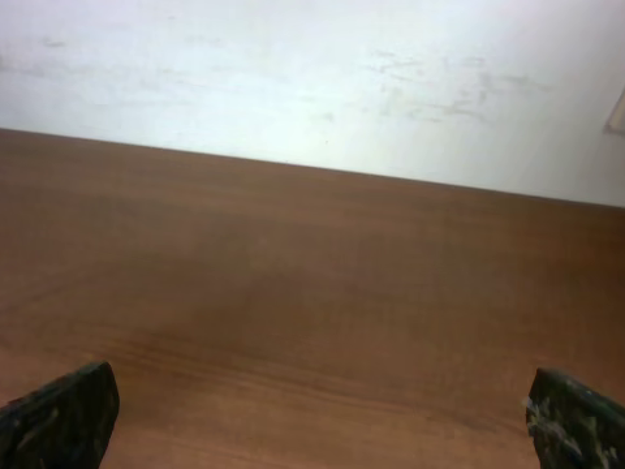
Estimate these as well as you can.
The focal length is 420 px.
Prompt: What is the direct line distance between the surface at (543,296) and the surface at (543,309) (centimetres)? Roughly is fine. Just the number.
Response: 2

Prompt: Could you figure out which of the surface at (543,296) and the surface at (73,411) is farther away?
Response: surface at (543,296)

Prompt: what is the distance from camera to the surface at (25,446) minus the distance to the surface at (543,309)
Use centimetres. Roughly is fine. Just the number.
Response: -47

